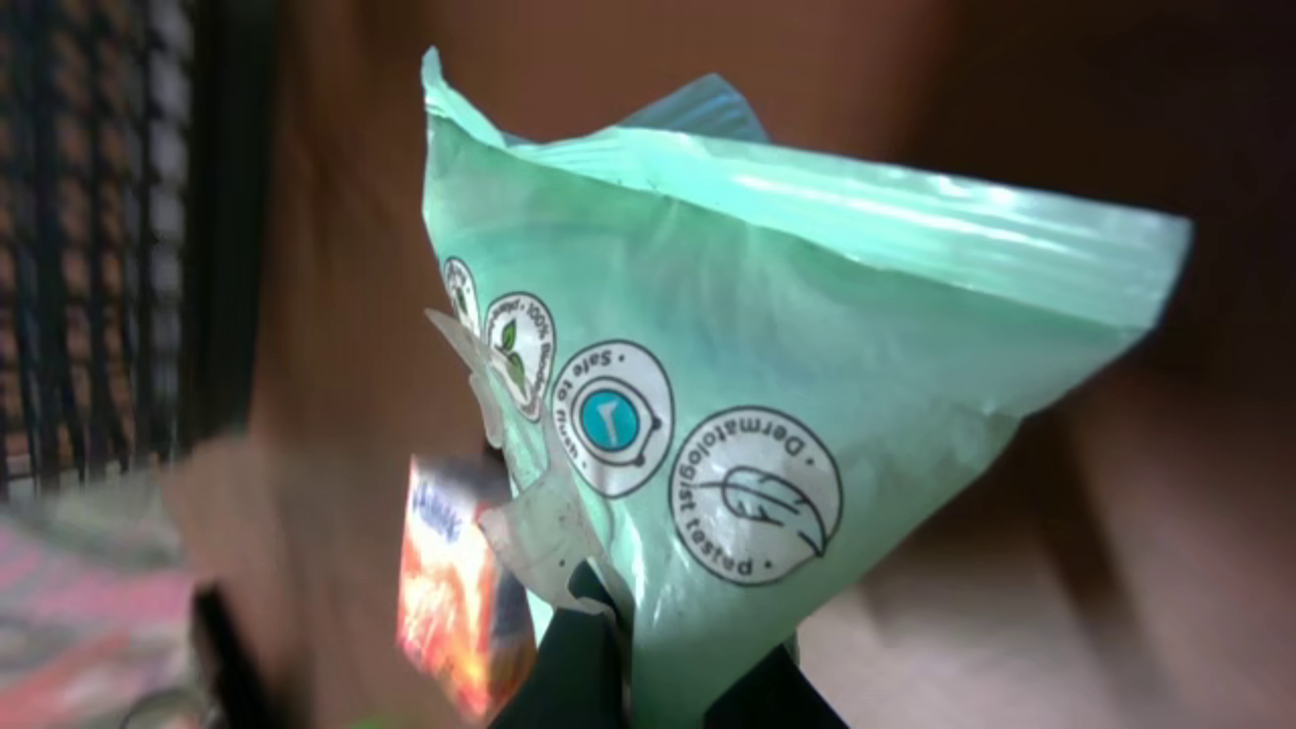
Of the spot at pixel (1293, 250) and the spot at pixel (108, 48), the spot at pixel (1293, 250) is lower.
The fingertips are 6.6cm off the table.
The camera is 13.1cm above the table.
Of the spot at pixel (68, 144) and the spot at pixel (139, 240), the spot at pixel (68, 144) is higher.
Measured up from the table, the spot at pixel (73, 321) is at 9.6cm.
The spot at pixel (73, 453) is 9.8cm above the table.
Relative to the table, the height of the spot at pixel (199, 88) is 3.7cm.
